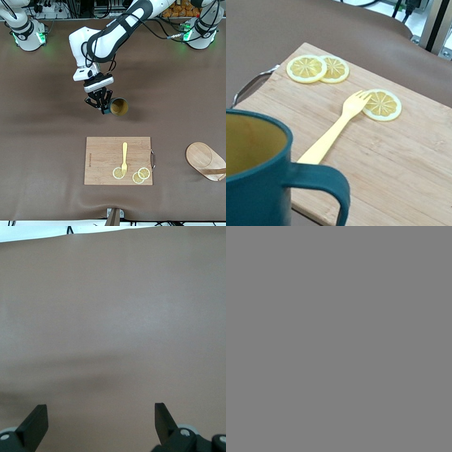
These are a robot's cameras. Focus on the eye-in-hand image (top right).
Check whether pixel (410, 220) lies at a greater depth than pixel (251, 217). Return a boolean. True
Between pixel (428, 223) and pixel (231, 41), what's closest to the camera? Pixel (428, 223) is closer.
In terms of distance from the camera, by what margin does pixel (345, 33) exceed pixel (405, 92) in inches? I'd say 3.8 in.
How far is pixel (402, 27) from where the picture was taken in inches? About 22.5 in from the camera.
